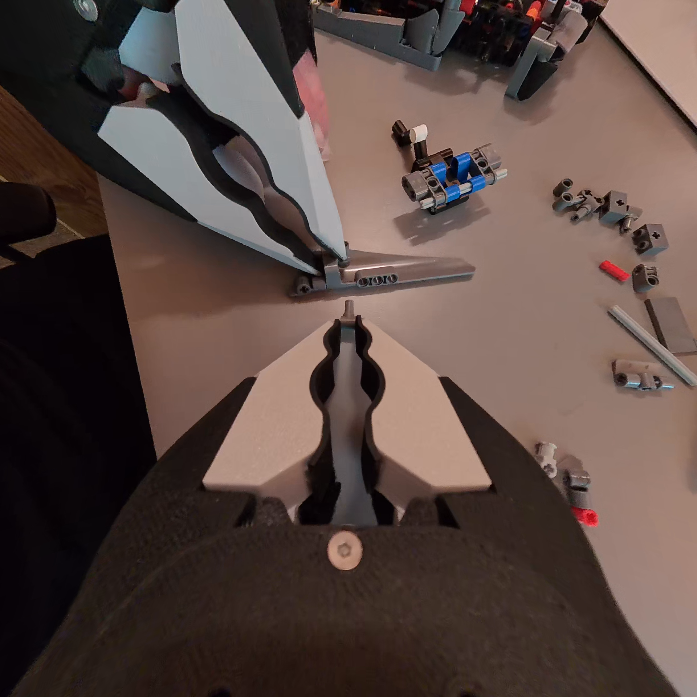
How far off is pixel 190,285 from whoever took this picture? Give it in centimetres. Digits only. 16.5
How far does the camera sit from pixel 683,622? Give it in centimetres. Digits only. 12.8
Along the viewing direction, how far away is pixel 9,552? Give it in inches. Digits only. 6.4
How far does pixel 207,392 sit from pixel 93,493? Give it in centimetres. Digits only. 14.2
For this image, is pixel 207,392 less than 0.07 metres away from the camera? Nope
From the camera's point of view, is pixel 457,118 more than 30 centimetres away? Nope
